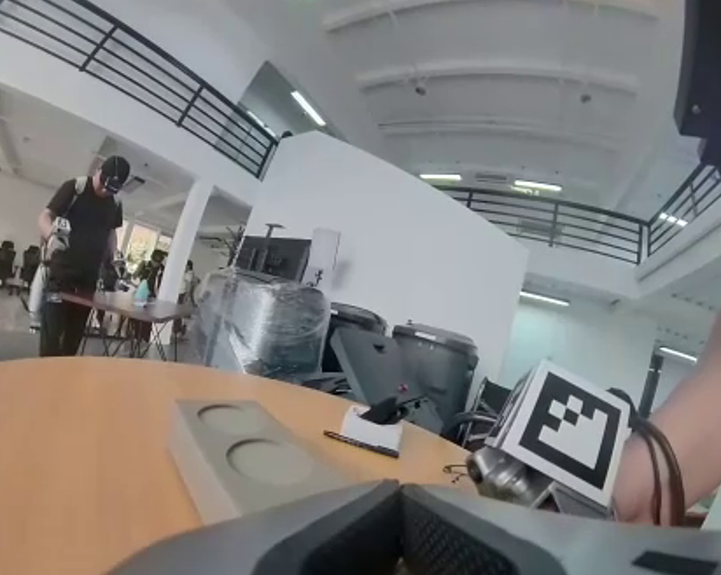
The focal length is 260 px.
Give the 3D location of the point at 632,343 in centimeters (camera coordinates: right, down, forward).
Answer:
(521.5, 81.1, 343.4)

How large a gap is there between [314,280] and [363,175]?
1.622 metres

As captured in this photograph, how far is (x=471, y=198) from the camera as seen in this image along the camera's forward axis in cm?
471.1

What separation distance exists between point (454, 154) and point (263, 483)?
8.228 meters

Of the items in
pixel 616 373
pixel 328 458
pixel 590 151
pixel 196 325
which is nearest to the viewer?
pixel 328 458

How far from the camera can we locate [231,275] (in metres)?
1.429

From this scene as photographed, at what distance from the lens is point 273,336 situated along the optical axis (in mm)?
1293

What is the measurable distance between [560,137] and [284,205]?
19.603 ft

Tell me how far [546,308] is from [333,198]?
4.403 metres

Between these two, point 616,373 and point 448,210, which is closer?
point 448,210

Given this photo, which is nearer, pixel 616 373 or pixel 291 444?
pixel 291 444

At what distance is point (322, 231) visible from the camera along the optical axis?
3040mm

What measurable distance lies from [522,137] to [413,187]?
4.445m

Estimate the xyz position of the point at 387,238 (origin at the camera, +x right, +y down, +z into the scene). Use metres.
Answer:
(0.313, -0.588, 3.168)

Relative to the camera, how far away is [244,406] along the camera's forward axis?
1.107ft

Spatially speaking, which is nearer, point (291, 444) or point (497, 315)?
point (291, 444)

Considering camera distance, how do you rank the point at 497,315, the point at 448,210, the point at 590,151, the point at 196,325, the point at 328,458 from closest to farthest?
the point at 328,458 < the point at 196,325 < the point at 497,315 < the point at 448,210 < the point at 590,151

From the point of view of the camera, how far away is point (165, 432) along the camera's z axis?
0.316 metres

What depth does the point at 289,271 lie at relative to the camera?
3.257m

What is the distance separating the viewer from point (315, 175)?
13.454 ft

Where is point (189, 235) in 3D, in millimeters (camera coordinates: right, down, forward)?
(-2600, -876, 3857)

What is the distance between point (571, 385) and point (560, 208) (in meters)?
5.257

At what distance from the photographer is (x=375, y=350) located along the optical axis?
3.777 feet
